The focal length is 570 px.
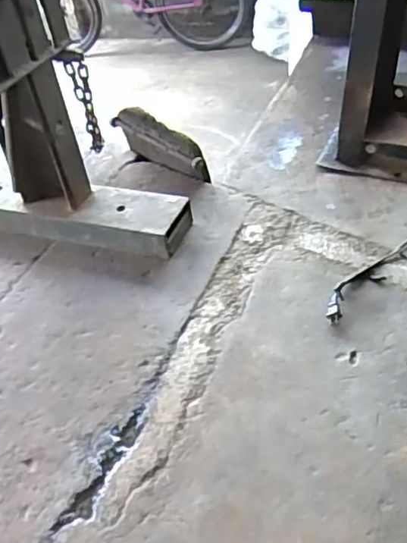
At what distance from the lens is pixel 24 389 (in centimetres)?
100.0

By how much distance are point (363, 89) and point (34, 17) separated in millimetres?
693

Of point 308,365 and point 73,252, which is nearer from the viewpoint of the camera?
point 308,365

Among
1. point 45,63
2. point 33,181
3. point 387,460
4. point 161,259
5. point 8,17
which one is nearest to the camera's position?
point 387,460

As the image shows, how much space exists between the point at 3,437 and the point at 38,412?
0.192 ft

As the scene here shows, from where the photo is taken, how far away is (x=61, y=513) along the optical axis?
831 millimetres

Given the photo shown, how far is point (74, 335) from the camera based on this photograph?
106.1 centimetres

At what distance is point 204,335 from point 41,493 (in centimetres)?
33.6

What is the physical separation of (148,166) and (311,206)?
459 millimetres

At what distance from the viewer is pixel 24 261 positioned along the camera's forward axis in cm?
124.6

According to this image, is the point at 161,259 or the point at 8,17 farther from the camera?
the point at 161,259

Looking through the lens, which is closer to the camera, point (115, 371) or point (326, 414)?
point (326, 414)

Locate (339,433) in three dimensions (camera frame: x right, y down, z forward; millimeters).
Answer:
(198, 231, 830)

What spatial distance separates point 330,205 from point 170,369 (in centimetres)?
50.6

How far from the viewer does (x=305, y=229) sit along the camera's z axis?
1.17 meters

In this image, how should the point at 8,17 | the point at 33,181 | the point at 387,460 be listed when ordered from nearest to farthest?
the point at 387,460, the point at 8,17, the point at 33,181

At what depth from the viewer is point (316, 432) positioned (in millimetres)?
838

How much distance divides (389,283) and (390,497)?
0.39 meters

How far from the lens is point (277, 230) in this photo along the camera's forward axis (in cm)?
118.5

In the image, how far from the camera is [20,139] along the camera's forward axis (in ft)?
3.96

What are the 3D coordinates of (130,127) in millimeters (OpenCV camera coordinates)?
(-177, -355, 1401)

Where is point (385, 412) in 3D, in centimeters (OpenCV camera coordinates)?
(26.9, 20.6, 84.0)

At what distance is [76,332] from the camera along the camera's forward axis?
1064 mm
